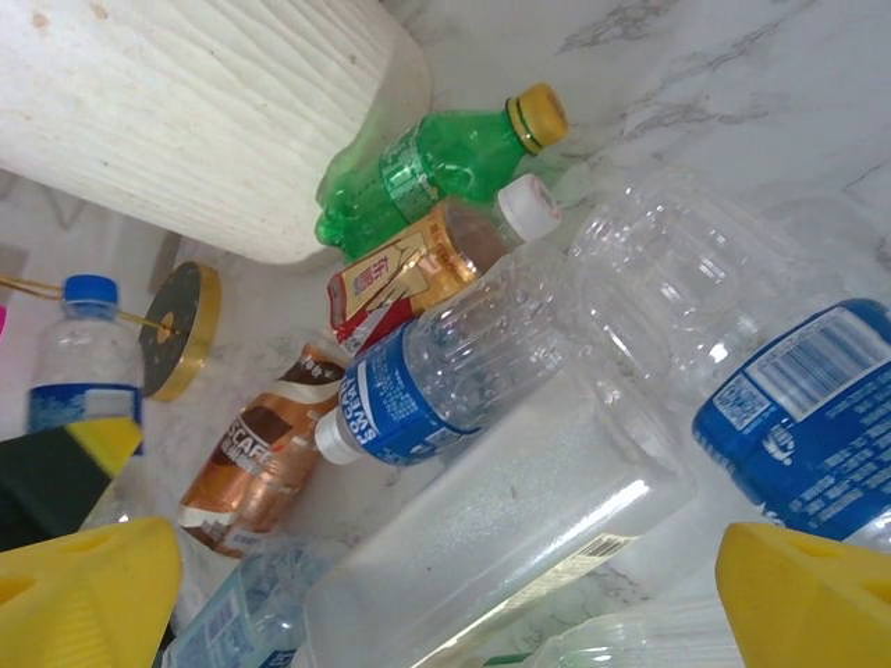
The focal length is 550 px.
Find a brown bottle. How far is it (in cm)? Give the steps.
Location: (265, 458)
Endpoints: (207, 544), (335, 352)
Apparent size = sqrt((335 - 207)^2 + (544 - 352)^2) = 231 px
Physical size ≈ 13.6 cm
Depth = focal length * physical size / apparent size = 550 * 13.6 / 231 = 32.4 cm
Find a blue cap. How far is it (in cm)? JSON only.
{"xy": [81, 285], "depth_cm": 32.7}
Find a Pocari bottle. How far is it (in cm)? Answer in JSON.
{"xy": [88, 375], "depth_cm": 30.1}
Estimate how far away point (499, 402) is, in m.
0.227
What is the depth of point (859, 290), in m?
0.189
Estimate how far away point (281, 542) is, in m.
0.307
